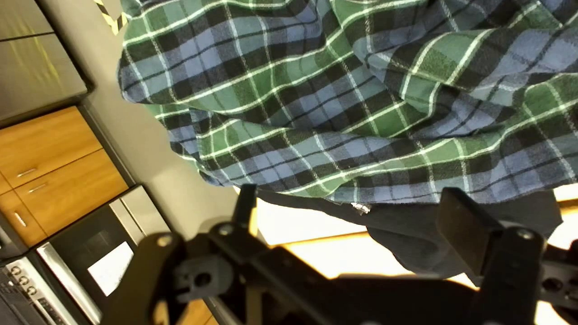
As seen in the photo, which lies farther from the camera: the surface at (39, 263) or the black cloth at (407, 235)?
the surface at (39, 263)

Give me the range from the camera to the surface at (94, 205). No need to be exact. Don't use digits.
two hundred thirty-two centimetres

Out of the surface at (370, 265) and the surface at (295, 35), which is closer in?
the surface at (295, 35)

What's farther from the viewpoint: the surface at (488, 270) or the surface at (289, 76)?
the surface at (289, 76)

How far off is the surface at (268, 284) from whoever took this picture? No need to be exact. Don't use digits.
nine centimetres

